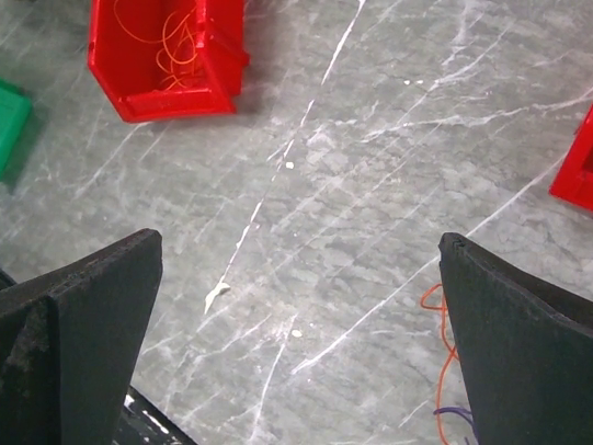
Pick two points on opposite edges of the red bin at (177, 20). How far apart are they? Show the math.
Actual size: about 13.1 cm
Opposite edges: (91, 17), (242, 23)
Size in pixels = sqrt((242 - 91)^2 + (23 - 17)^2) = 151 px
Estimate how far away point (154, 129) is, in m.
0.476
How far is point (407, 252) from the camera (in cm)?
37.4
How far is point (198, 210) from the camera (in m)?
0.445
